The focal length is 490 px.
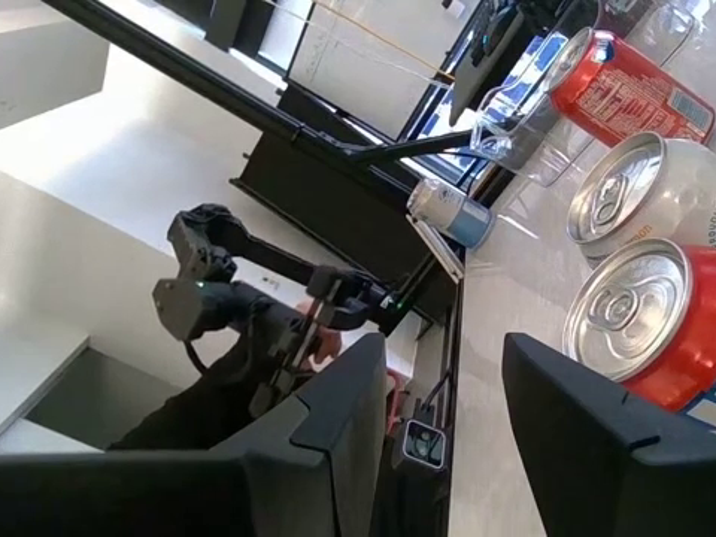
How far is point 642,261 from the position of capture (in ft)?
0.524

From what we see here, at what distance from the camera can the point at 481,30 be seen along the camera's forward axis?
1.304 meters

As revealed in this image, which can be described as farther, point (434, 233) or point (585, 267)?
point (434, 233)

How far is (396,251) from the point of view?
11.129 ft

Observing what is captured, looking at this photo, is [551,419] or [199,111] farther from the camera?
[199,111]

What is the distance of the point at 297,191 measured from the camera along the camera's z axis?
3.407m

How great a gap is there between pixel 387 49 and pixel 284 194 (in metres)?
1.215

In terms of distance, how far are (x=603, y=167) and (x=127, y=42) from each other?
777mm

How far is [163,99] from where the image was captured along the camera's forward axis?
3441mm

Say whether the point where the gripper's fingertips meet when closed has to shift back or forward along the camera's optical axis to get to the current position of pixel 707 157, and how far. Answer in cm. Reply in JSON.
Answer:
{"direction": "forward", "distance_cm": 7.5}

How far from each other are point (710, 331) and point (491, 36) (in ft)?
4.046

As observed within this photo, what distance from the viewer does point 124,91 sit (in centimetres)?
348.2

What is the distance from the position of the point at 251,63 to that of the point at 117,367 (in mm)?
2435

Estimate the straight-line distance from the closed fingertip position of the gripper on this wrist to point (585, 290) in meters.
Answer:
0.100

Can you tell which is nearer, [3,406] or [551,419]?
[551,419]

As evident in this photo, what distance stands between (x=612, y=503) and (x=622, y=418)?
0.036 ft

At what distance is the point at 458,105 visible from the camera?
1.328 metres

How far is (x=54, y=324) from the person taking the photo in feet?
11.330

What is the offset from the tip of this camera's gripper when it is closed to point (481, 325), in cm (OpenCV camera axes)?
(12.7, 5.0, 46.3)

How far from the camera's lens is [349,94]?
3.490 meters

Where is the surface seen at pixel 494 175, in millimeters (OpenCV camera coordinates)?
(233, -159, 808)

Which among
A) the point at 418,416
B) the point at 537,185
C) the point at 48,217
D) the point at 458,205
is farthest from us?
the point at 48,217

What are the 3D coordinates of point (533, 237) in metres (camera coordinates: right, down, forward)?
(0.207, -0.036, 0.554)

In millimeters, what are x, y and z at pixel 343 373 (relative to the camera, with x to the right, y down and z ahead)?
(-2, 18, 84)

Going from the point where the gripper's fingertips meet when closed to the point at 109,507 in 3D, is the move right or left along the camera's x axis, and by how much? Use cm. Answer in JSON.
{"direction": "left", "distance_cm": 3.9}

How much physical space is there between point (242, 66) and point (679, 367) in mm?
3899

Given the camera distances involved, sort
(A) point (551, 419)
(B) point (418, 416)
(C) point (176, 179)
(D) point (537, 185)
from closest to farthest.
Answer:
1. (A) point (551, 419)
2. (B) point (418, 416)
3. (D) point (537, 185)
4. (C) point (176, 179)
